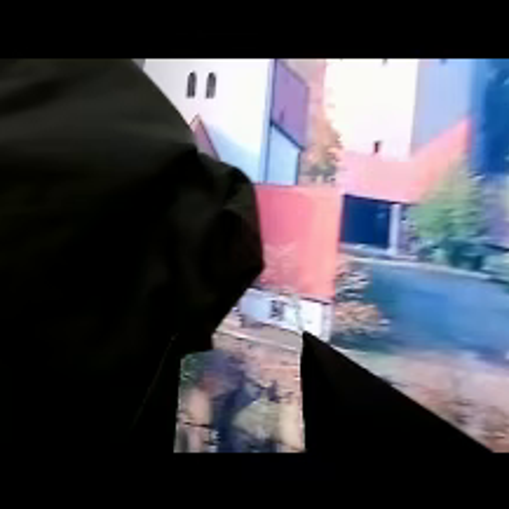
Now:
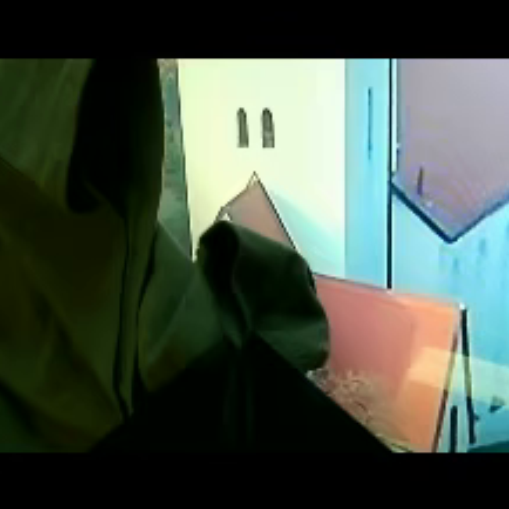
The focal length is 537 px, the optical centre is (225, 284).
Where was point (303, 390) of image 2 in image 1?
on the gripper
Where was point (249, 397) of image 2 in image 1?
on the gripper
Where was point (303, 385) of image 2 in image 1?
on the gripper
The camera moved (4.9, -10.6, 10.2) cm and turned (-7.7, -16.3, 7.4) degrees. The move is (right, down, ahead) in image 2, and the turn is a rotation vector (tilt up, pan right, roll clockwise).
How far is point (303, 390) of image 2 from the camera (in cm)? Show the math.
Match in image 1: it moves with the camera, so can't triangulate
Depth by eye ≈ 12.2 cm
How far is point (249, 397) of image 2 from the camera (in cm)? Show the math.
Match in image 1: it moves with the camera, so can't triangulate
Depth by eye ≈ 12.7 cm
